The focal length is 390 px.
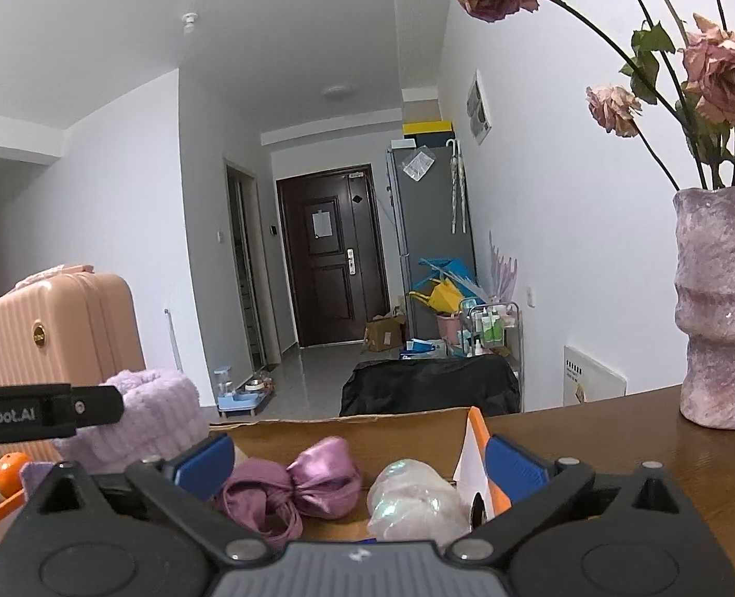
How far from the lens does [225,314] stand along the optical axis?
9.778ft

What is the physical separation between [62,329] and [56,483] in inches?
13.79

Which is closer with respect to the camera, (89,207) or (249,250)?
(89,207)

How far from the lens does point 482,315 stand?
171.8 cm

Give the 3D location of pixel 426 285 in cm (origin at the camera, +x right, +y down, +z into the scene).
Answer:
(40.9, -9.6, 265.9)

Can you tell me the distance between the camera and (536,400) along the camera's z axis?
1561 mm

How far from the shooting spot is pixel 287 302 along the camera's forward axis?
4.578m

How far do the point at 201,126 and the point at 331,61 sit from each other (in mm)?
1188

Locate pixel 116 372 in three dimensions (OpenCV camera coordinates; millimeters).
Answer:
(-293, 77, 375)

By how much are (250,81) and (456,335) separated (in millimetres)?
2710

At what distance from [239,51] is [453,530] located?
3131 millimetres

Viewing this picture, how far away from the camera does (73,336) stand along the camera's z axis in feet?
1.048

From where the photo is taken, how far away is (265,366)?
3851 millimetres

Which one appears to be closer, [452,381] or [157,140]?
[452,381]

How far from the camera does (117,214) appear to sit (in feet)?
8.078

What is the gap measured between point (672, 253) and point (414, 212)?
2261mm

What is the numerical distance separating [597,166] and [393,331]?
3293mm

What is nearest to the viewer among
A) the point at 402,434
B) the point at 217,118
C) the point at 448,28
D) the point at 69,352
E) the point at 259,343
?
the point at 402,434

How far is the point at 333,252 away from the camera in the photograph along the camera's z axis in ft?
15.114

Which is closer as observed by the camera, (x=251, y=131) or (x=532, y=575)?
(x=532, y=575)

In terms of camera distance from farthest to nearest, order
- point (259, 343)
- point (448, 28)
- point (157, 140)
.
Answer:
point (259, 343) > point (157, 140) > point (448, 28)

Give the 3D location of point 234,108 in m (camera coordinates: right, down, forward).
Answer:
(-1.301, -1.936, 3.376)

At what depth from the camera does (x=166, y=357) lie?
256.0 cm
